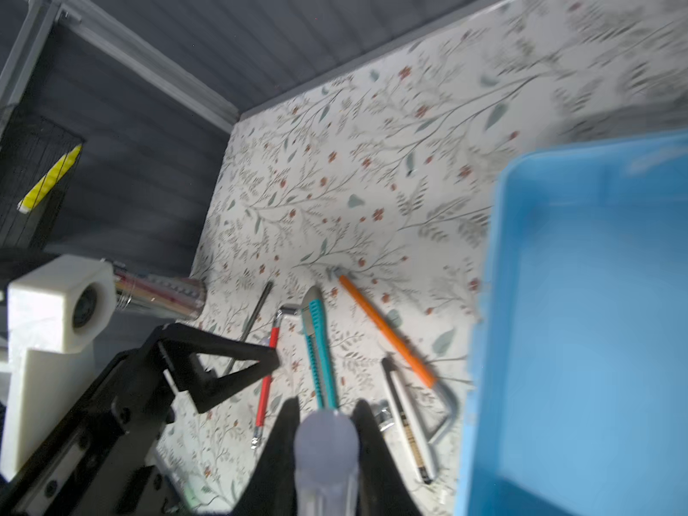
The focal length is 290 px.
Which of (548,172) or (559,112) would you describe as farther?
(559,112)

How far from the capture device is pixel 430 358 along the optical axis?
0.288 meters

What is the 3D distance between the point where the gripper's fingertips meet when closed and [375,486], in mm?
38

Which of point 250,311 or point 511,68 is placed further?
point 250,311

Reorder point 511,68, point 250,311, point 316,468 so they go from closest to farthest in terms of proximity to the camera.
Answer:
point 316,468 < point 511,68 < point 250,311

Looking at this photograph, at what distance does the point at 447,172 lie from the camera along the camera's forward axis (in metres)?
0.326

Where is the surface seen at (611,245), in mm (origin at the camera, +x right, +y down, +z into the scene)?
(197, -9, 226)

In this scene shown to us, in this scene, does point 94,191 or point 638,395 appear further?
point 94,191

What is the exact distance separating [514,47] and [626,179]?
0.197 metres

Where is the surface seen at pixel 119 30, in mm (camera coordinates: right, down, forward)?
(-456, -432, 551)

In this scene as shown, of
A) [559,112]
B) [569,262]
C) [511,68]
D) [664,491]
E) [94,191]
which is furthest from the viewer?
[94,191]

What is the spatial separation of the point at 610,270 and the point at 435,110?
0.772 feet

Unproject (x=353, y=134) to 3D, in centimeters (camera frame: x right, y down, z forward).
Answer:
(1.2, -17.5, 43.6)

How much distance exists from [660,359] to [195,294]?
2.093 ft

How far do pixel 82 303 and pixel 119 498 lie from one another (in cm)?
10.2

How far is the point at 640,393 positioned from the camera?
20.0cm

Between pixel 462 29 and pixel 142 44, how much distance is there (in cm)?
63.8

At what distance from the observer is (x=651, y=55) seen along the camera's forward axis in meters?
0.242

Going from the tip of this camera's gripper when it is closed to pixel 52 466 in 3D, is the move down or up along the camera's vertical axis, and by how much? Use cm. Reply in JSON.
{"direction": "down", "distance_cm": 3.8}

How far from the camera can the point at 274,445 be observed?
7.1cm

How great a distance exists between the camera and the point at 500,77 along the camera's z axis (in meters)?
0.314

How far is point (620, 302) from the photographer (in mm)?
215

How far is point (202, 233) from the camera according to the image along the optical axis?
2.253ft

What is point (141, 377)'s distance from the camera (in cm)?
16.8

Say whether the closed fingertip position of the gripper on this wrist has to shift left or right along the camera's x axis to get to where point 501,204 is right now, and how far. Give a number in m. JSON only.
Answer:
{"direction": "right", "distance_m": 0.118}

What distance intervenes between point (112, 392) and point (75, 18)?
2.357 ft

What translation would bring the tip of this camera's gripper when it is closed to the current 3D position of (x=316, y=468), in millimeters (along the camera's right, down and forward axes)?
(0, -4, -29)
